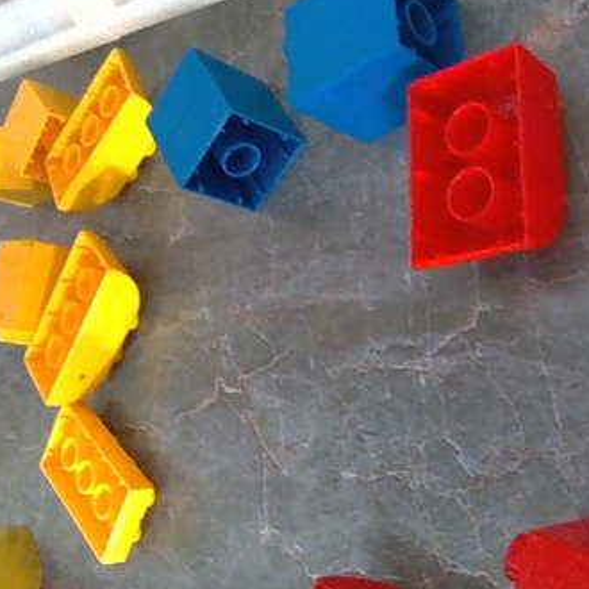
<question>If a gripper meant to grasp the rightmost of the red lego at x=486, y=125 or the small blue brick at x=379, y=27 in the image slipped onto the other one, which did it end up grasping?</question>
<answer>the small blue brick</answer>
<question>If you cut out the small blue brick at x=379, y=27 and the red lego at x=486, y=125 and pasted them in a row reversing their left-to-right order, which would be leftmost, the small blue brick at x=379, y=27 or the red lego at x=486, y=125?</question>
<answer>the red lego</answer>
